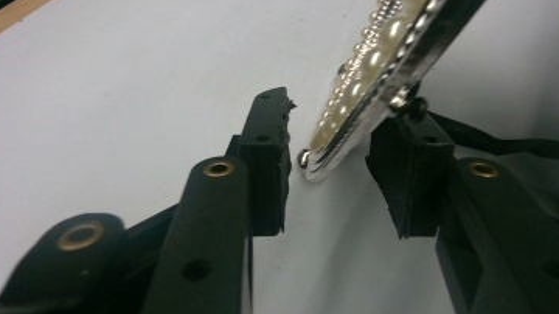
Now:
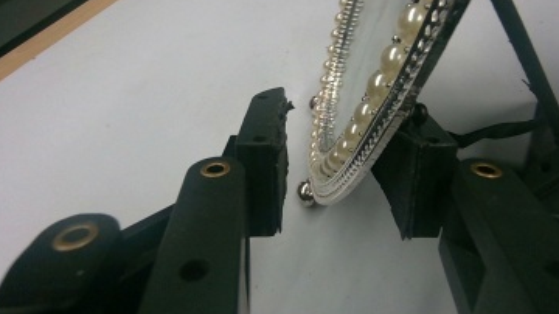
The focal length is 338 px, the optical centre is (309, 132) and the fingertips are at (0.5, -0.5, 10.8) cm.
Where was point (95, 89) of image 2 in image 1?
[90, 56]
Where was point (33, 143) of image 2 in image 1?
[24, 113]
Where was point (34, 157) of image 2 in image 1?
[26, 129]
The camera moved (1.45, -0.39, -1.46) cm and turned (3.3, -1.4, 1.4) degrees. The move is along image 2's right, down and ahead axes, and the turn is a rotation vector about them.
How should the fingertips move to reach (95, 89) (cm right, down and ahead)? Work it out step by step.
Same point in image 1: (90, 56)
Lens distortion: small
Corrected for the turn = (90, 56) rotated by (-3.3, 1.4, -1.4) degrees = (102, 82)
Parallax in x = 102 − 95 = 7 px, too small to triangulate
Estimated depth ≈ 26.3 cm
Right of the camera ≈ -16.8 cm
Down from the camera ≈ -3.4 cm
Offset = (right, down, depth) − fingertips = (-16.8, -3.4, 26.3) − (0.5, -0.5, 10.8) = (-17.3, -2.9, 15.5) cm
Between the fingers? no
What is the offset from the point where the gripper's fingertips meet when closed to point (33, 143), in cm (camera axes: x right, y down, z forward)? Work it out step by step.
Same point in image 1: (24, 113)
Lens distortion: small
Corrected for the turn = (24, 113) rotated by (-3.3, 1.4, -1.4) degrees = (38, 139)
Parallax in x = 38 − 33 = 5 px, too small to triangulate
Estimated depth ≈ 23.3 cm
Right of the camera ≈ -19.2 cm
Down from the camera ≈ 0.8 cm
Offset = (right, down, depth) − fingertips = (-19.2, 0.8, 23.3) − (0.5, -0.5, 10.8) = (-19.7, 1.3, 12.5) cm
Between the fingers? no
